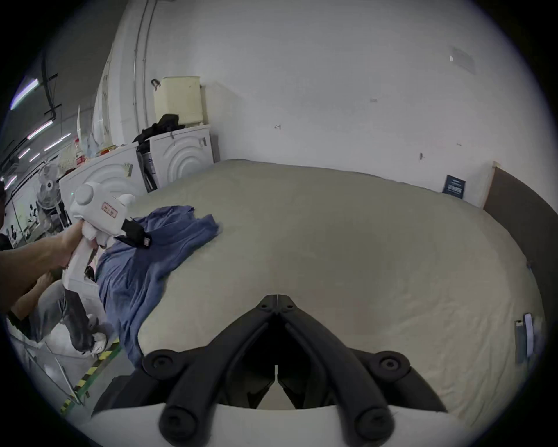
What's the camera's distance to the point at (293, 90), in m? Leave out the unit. 0.847
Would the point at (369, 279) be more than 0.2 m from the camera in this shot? yes
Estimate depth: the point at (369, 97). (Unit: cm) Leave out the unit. 67.6
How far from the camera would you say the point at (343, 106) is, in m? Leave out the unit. 0.779
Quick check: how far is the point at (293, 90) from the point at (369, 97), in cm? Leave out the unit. 48.0
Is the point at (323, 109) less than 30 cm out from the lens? no
